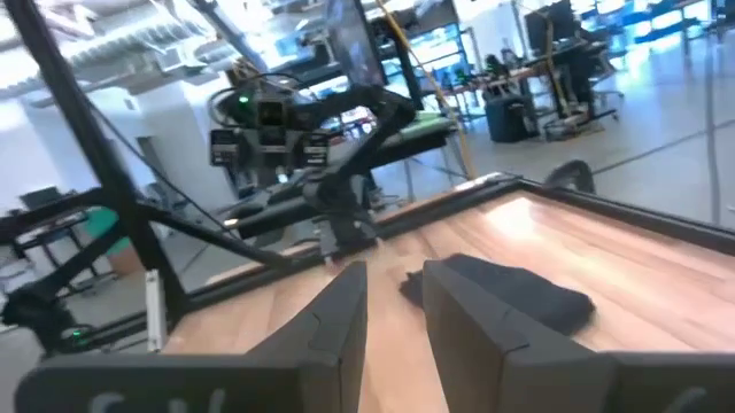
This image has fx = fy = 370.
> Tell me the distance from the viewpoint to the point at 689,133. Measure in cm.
311.8 cm
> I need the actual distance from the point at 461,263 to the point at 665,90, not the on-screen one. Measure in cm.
589.1 cm
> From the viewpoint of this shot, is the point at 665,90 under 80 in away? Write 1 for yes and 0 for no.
0
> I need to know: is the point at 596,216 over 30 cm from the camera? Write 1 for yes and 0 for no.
1
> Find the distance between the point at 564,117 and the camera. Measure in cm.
445.6 cm
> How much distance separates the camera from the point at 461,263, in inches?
20.5 in
